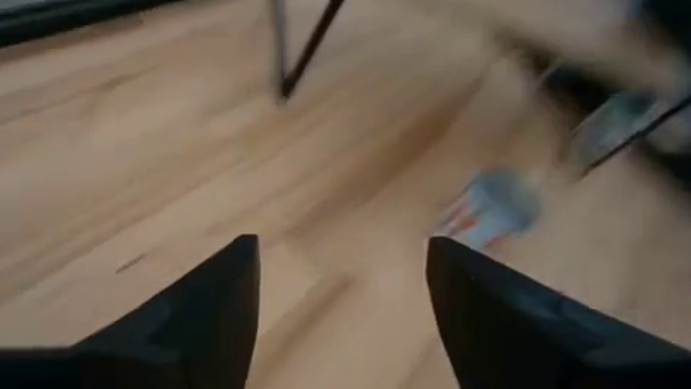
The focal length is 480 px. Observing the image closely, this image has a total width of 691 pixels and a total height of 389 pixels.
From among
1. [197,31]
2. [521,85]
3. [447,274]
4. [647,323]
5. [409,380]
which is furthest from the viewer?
[521,85]

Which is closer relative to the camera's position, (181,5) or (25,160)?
(25,160)

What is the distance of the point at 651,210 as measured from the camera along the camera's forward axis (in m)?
0.660

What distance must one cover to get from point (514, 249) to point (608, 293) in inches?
4.73

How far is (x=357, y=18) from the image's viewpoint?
59.1cm

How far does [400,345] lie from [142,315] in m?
0.327

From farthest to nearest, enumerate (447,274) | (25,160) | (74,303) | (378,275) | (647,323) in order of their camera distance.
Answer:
(647,323), (378,275), (25,160), (74,303), (447,274)

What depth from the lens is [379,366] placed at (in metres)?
0.353

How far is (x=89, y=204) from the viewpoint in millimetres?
314

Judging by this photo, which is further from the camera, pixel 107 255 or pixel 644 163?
pixel 644 163

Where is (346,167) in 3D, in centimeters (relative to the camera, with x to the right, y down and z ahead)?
(0.0, -2.5, 44.4)

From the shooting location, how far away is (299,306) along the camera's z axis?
348 millimetres

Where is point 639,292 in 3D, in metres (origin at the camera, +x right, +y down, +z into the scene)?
(0.319, 0.106, 0.548)

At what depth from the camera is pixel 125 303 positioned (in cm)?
29.2

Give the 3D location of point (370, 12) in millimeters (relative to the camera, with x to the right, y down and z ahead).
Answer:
(31, -235, 614)

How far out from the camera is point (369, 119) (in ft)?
1.631

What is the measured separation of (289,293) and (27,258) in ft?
0.564

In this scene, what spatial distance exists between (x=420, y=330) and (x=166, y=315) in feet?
1.123

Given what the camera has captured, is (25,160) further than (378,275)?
No

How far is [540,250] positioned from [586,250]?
0.073 meters

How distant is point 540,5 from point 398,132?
0.593 feet

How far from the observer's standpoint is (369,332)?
1.193ft

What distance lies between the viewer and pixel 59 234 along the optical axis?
0.294 m
